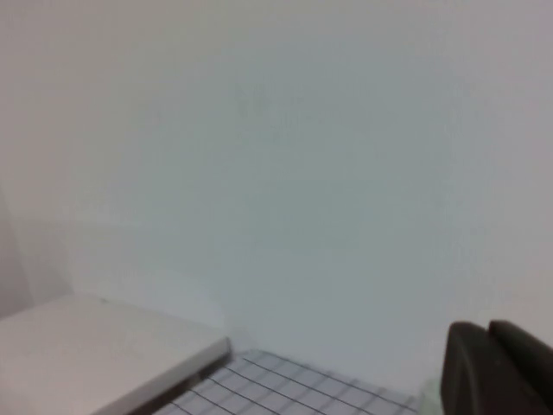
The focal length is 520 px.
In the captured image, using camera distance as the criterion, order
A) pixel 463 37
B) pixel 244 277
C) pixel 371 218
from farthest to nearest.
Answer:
pixel 244 277 > pixel 371 218 > pixel 463 37

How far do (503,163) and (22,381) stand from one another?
2.360 ft

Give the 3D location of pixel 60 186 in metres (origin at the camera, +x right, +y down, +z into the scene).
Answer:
(-0.422, -0.056, 1.063)

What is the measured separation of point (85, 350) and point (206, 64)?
494 mm

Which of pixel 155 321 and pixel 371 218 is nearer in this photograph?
pixel 371 218

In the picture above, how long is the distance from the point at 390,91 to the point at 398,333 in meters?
0.297

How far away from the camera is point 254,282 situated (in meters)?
0.788

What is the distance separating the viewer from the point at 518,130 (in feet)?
1.632

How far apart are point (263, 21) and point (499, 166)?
326 mm

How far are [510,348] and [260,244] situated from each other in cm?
66.1

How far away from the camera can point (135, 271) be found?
3.221ft

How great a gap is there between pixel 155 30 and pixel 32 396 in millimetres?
550

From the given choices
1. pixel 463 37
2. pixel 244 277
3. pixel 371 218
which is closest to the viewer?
pixel 463 37

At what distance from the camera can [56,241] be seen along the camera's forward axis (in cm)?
114.7

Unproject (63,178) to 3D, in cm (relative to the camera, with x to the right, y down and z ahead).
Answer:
(-41.1, -7.1, 104.9)

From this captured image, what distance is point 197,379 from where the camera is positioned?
2.655 feet

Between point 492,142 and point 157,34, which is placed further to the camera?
point 157,34

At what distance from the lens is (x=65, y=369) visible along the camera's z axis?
798mm

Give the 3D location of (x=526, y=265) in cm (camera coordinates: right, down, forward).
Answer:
(25.9, 5.2, 53.2)

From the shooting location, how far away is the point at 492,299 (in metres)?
0.564

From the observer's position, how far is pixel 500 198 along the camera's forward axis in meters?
0.527

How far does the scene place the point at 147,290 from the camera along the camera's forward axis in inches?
38.40

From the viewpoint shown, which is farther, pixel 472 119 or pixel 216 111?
pixel 216 111
